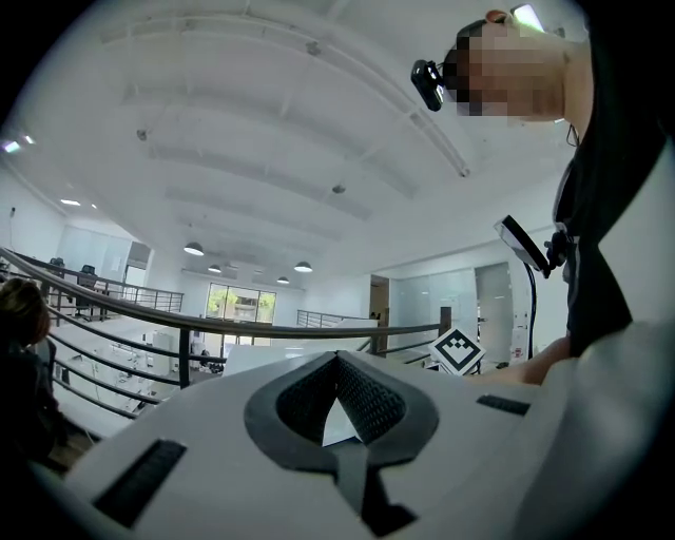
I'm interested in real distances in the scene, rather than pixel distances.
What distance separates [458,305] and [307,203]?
502.6 centimetres

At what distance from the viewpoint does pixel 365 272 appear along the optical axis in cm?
429.5

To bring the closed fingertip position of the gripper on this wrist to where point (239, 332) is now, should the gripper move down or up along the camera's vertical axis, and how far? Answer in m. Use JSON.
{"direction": "down", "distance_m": 0.372}

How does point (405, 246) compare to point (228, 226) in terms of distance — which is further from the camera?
point (228, 226)

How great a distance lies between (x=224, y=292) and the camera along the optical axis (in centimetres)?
577.8

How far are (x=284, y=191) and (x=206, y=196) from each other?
231.3 cm

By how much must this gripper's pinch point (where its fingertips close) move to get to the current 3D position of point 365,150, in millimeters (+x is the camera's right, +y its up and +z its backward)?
(461, 2176, -2273)

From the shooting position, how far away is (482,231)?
82.17 inches

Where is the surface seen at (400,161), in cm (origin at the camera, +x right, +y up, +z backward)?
(114.5, 204.1, -252.3)

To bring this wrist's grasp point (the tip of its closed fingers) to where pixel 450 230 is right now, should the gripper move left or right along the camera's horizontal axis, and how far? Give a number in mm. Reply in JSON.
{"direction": "right", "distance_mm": 2078}

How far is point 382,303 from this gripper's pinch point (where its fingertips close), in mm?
5778

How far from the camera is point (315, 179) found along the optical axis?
3.225m

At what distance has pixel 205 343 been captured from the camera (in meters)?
4.954

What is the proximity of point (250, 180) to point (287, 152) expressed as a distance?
1.257 metres

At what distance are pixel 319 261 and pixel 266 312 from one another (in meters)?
3.120

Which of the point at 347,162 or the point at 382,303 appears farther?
the point at 382,303

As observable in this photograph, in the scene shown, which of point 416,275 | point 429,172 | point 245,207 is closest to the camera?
point 429,172

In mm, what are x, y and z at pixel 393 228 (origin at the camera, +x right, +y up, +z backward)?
(1340, 1048, -3685)

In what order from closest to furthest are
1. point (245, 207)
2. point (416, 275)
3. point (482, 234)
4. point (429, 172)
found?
point (482, 234)
point (429, 172)
point (245, 207)
point (416, 275)

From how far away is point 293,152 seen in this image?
8.282 ft

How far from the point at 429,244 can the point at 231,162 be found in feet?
14.543

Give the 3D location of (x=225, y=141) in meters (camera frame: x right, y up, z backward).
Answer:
(-2.108, 2.419, -2.108)

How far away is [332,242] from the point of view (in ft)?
18.632

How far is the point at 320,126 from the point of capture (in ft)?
6.483

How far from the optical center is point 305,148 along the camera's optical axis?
7.982ft

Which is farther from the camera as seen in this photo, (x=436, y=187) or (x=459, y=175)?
(x=436, y=187)

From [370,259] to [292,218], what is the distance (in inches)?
103.37
